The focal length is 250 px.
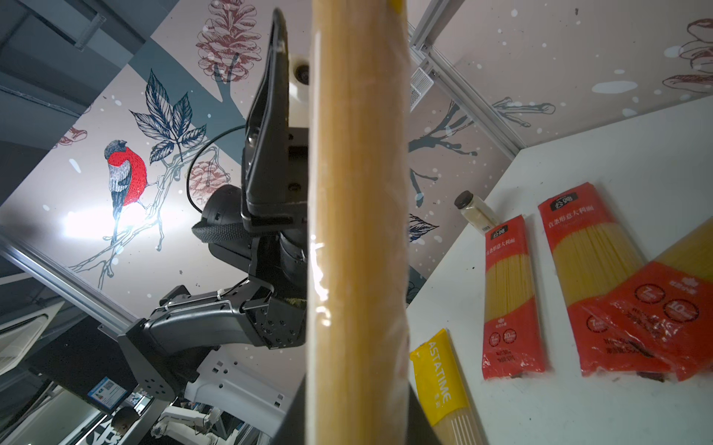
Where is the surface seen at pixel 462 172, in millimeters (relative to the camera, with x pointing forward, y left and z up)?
(760, -324, 132)

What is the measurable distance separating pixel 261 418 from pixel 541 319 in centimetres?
42.3

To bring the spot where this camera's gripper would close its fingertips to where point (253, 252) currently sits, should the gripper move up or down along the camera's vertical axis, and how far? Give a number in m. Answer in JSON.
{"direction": "up", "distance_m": 0.021}

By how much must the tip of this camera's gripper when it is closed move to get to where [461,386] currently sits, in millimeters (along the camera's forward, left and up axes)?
(296, -166, -195)

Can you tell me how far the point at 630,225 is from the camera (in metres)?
0.346

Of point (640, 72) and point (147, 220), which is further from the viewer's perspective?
point (147, 220)

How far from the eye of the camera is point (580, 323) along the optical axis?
29.7cm

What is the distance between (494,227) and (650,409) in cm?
36.6

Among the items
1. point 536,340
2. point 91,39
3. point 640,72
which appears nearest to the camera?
point 536,340

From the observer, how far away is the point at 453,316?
20.32 inches

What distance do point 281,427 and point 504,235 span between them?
0.534m

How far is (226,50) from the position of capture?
0.660 metres

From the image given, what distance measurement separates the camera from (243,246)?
0.764 ft

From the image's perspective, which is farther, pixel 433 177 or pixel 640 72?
pixel 433 177

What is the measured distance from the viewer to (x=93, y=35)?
182.0 centimetres

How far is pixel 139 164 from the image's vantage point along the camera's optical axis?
642 mm

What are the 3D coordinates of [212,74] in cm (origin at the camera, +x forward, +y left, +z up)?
(65.8, 37.5, 35.6)

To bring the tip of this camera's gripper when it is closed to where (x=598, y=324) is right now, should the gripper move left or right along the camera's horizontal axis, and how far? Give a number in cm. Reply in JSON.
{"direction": "right", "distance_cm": 27.4}

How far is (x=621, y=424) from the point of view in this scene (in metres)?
0.239

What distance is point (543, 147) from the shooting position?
0.630 meters

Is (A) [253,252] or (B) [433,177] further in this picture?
(B) [433,177]

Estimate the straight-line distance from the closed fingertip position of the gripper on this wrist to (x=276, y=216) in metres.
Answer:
0.092

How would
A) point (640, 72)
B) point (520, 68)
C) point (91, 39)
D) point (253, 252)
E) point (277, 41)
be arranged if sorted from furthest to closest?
point (91, 39), point (520, 68), point (640, 72), point (253, 252), point (277, 41)

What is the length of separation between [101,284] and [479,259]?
93.4 centimetres

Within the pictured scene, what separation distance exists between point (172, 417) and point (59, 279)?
0.757 m

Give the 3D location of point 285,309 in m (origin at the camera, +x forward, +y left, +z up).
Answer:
(0.235, 0.065, -0.080)

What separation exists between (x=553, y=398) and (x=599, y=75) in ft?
1.804
